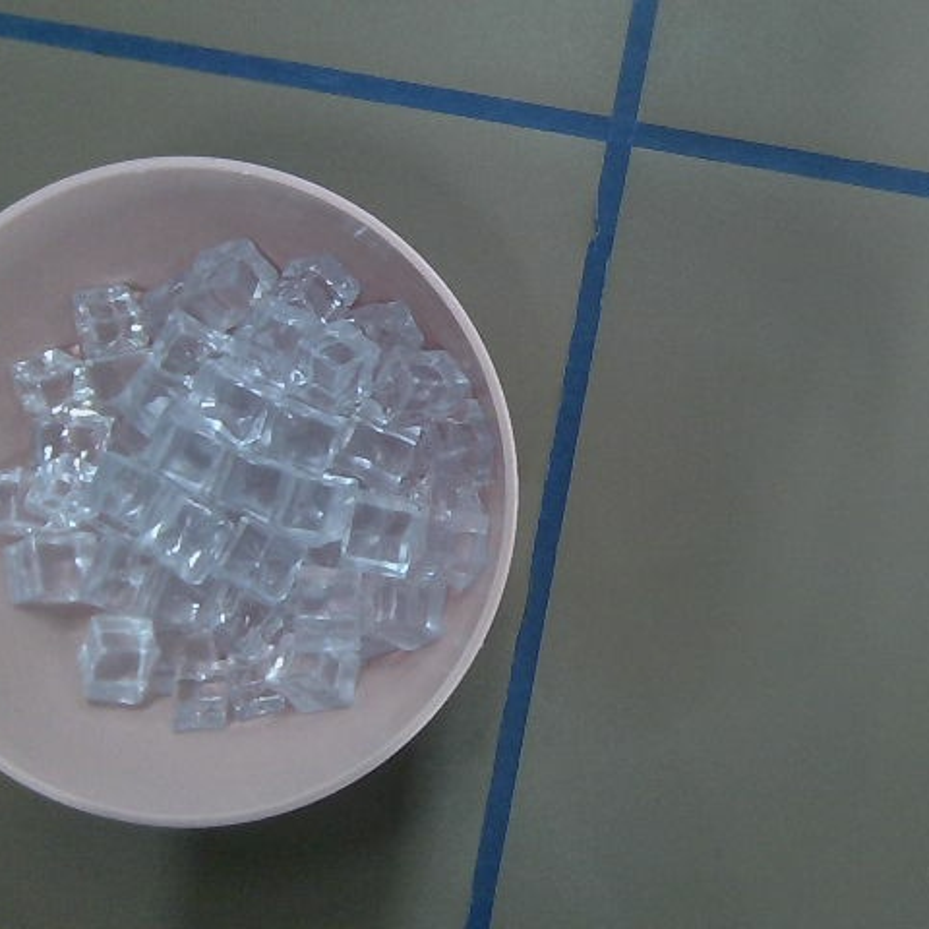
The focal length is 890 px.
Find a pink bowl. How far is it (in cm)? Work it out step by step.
Pixel: (130, 221)
Edge pixels: (235, 163), (235, 821)
Size in the image = 821 − 163 = 658 px
Actual size ≈ 19.7 cm
Distance from the camera = focal length × actual size / size in the image = 890 × 19.7 / 658 = 26.6 cm
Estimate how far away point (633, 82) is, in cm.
36.3
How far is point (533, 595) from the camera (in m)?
0.365
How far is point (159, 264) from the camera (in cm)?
31.9
